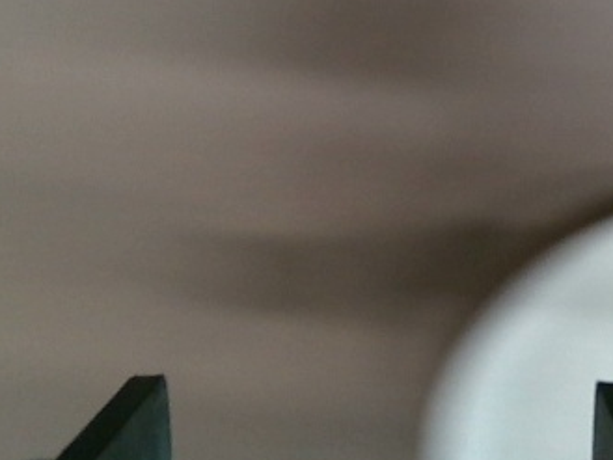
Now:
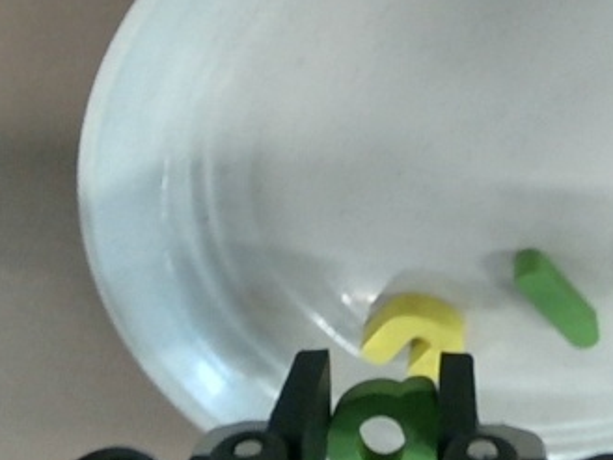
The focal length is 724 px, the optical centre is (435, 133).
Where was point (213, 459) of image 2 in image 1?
on the gripper
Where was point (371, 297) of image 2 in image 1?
out of view
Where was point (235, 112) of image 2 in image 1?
[539, 347]
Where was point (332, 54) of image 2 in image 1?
[603, 311]
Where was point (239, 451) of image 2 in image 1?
on the gripper
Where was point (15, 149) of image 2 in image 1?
[367, 368]
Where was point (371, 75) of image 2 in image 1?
out of view
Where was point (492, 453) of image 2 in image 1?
on the gripper
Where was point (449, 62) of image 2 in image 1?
out of view
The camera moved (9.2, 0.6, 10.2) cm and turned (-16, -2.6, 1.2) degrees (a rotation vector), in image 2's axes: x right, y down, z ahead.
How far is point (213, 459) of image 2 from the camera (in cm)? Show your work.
Same point in image 1: it moves with the camera, so can't triangulate
Depth ≈ 11.5 cm
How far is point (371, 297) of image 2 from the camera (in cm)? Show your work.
Same point in image 1: out of view, so can't triangulate
Depth ≈ 18.7 cm
